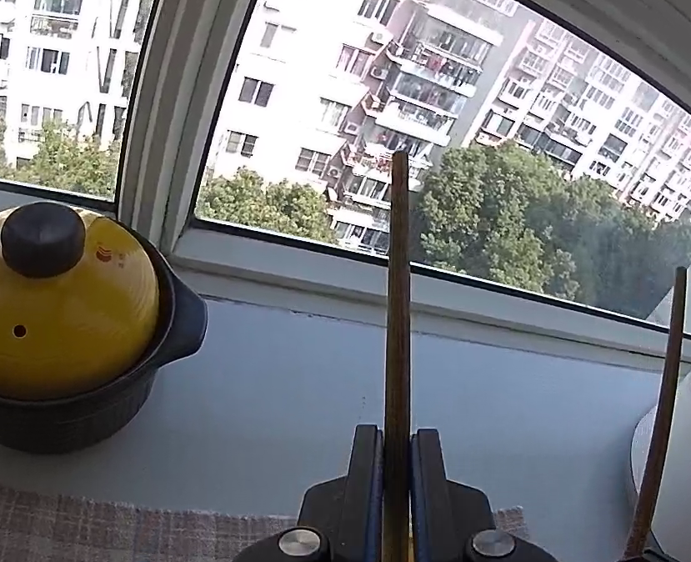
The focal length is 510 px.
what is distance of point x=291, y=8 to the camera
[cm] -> In camera coordinates, point x=291, y=8 has a depth of 34.4 centimetres.
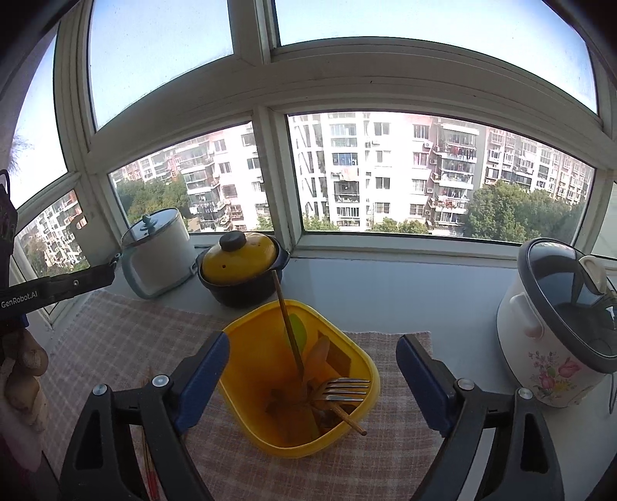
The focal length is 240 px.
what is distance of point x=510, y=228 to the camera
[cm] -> In camera coordinates, point x=510, y=228 has a depth of 43.1 centimetres.
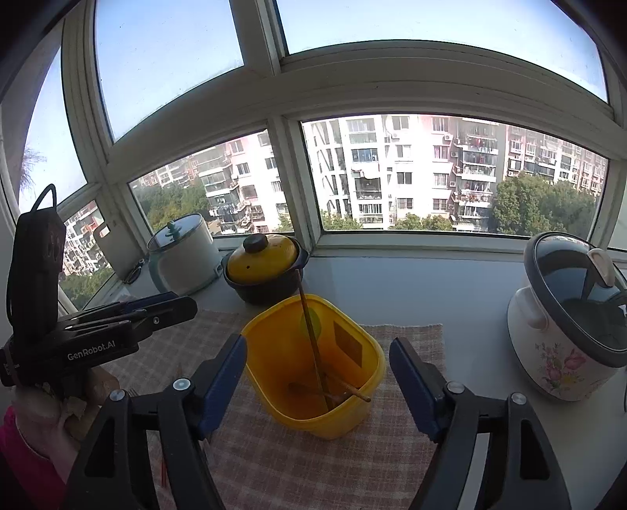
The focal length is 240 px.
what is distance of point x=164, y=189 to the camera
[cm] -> In camera coordinates, point x=164, y=189 has a depth of 63.8 centimetres.
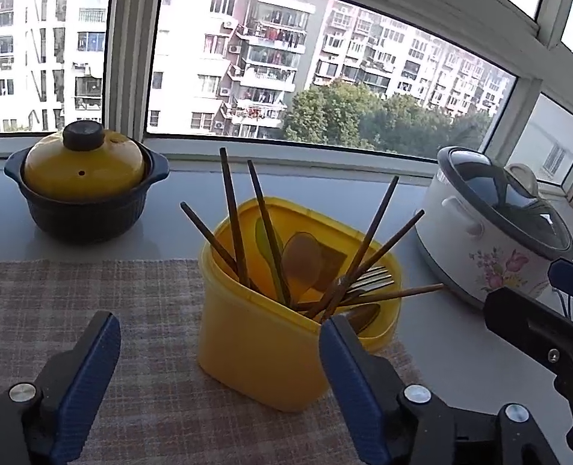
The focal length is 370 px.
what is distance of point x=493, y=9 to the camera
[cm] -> In camera coordinates, point x=493, y=9 has a depth of 53.4 centimetres.
